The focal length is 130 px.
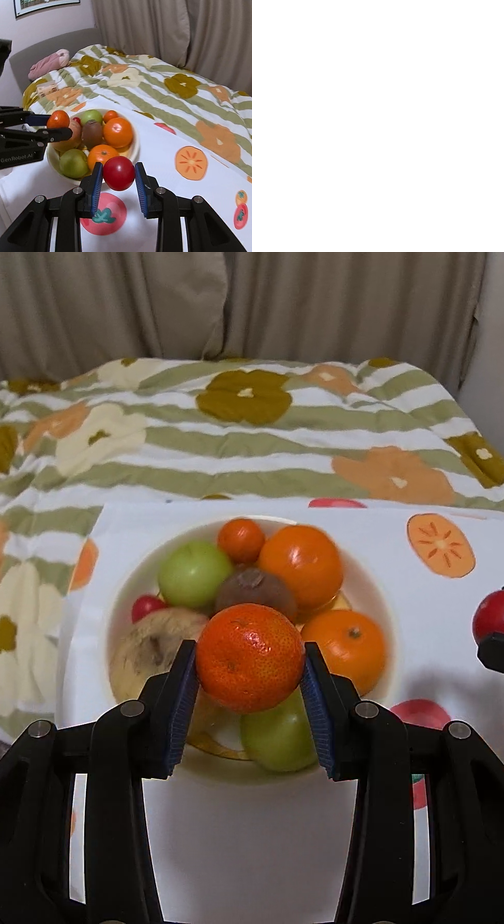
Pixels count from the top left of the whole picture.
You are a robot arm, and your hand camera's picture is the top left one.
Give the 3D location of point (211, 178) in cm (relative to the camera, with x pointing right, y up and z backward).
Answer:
(18.5, -10.7, -21.0)

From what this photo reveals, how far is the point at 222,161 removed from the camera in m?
0.243

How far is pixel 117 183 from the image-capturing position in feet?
0.334

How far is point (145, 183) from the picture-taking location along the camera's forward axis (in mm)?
81

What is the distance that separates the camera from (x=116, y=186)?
10.3cm

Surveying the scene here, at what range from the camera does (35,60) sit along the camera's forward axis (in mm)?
820

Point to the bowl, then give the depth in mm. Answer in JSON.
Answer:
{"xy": [136, 146], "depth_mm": 235}

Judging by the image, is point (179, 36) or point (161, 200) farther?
point (179, 36)

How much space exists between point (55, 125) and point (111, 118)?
140 mm

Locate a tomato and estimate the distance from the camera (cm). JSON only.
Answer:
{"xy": [118, 173], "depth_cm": 10.3}

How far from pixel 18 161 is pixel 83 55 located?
1.228 m

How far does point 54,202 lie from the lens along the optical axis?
60mm

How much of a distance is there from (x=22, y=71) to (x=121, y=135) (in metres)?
1.170

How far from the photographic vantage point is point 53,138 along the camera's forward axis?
0.462 ft

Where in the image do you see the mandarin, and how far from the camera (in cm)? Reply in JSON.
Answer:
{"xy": [58, 119], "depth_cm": 15.9}

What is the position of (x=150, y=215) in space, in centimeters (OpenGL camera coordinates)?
(1.5, -5.1, -5.9)

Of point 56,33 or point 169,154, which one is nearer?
point 169,154

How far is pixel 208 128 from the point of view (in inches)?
21.06

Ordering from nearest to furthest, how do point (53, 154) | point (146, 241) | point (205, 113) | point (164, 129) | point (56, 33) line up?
point (146, 241)
point (53, 154)
point (164, 129)
point (205, 113)
point (56, 33)

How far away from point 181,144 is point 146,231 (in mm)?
200
